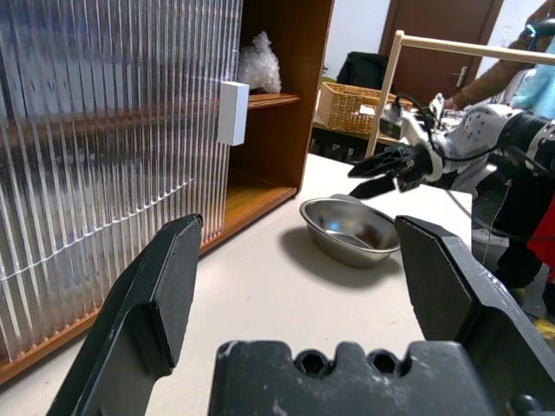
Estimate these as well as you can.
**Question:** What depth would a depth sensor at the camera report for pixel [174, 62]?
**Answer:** approx. 28 centimetres

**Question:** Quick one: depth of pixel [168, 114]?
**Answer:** approx. 29 centimetres

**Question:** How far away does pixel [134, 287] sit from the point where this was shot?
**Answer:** approx. 7 centimetres

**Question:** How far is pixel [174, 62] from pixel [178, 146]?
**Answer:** approx. 7 centimetres

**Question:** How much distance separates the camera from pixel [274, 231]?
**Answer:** approx. 46 centimetres

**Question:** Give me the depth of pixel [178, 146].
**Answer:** approx. 31 centimetres

